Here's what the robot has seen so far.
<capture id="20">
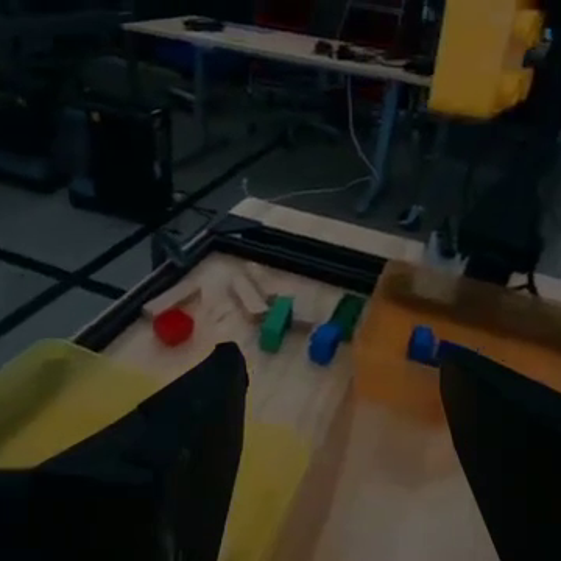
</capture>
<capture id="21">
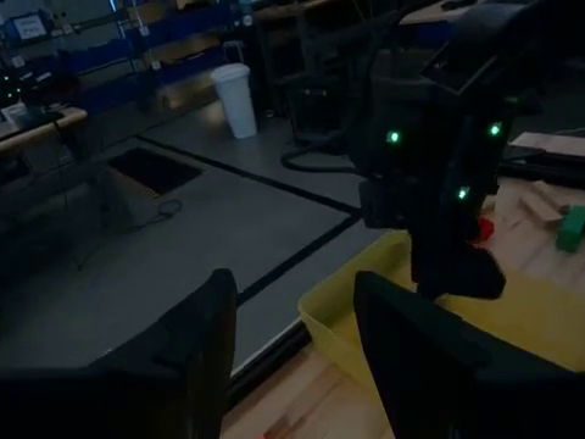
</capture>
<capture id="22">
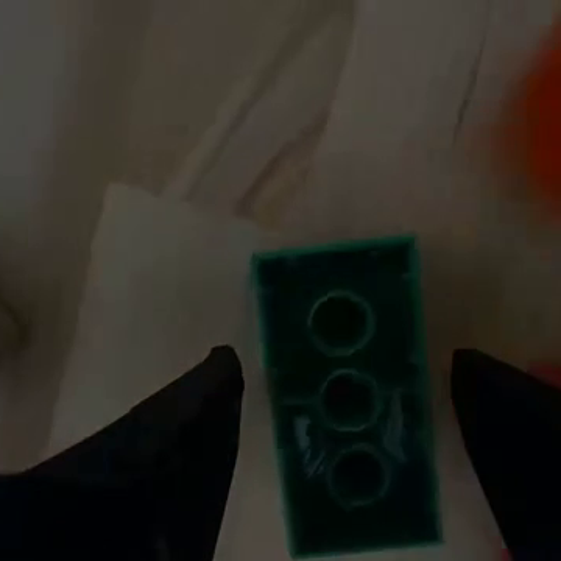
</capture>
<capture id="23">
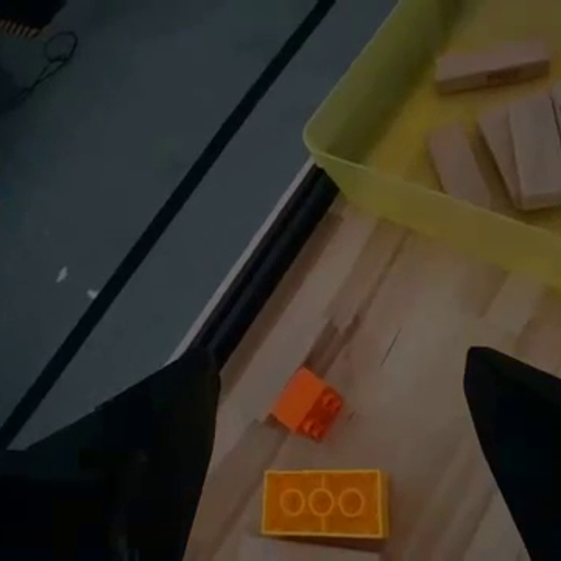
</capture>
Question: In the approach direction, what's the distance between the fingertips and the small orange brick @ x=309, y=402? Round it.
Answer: About 6 inches.

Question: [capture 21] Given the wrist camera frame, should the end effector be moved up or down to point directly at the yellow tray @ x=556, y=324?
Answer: Down.

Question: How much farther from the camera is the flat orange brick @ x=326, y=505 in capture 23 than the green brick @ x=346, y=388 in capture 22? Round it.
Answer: 6 inches.

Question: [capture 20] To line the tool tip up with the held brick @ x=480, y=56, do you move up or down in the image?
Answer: Up.

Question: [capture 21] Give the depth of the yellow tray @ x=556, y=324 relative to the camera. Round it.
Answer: About 16 inches.

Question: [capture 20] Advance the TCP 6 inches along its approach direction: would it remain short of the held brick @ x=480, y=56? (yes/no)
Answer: No.

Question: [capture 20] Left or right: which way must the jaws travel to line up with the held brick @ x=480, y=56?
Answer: Right.

